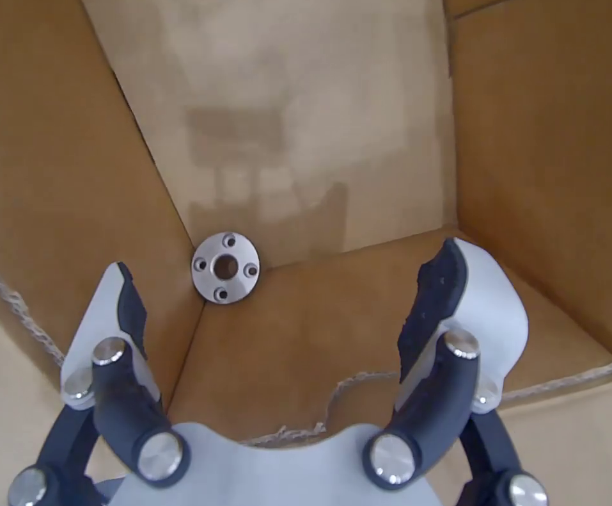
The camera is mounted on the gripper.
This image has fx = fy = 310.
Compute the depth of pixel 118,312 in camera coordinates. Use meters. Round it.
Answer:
Maybe 0.09 m.
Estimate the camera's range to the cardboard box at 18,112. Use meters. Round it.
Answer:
It's roughly 0.11 m from the lens.
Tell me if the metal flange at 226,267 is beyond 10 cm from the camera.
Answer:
Yes.
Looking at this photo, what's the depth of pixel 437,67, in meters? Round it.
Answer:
Its depth is about 0.20 m.
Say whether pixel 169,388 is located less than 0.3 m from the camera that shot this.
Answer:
Yes.
